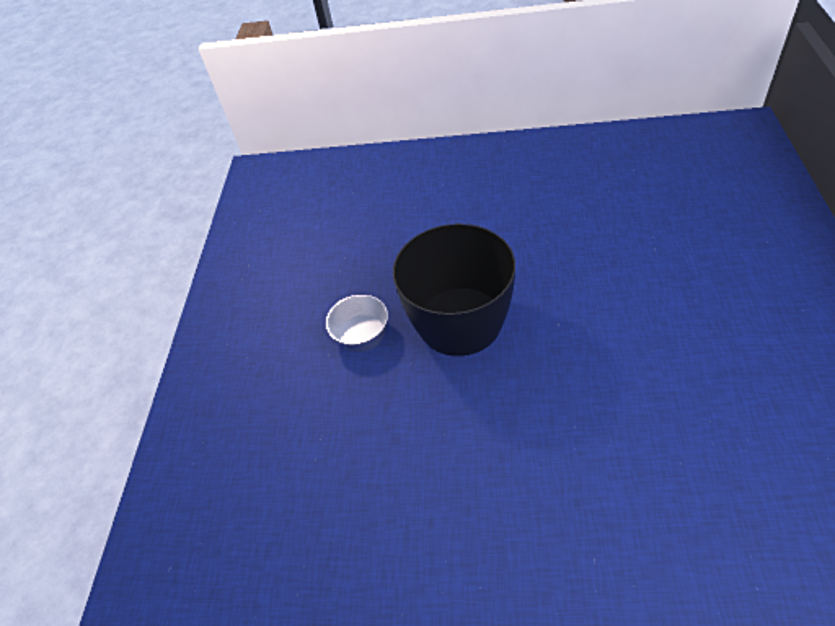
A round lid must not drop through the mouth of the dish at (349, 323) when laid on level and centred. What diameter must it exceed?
Approximately 85 mm.

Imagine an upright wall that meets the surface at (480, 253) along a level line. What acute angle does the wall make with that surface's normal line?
Approximately 82°.

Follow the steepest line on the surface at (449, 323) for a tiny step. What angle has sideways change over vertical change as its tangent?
Approximately 4°.

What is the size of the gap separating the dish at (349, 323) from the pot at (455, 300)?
Approximately 29 mm.

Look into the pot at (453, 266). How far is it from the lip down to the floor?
Approximately 112 mm.

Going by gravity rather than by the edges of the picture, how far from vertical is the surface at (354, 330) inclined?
Approximately 90°.

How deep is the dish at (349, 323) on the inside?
Approximately 33 mm.

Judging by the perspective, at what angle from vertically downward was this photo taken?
Approximately 40°.

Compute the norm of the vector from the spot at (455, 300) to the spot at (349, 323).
Approximately 159 mm.

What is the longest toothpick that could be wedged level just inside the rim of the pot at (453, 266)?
Approximately 154 mm.

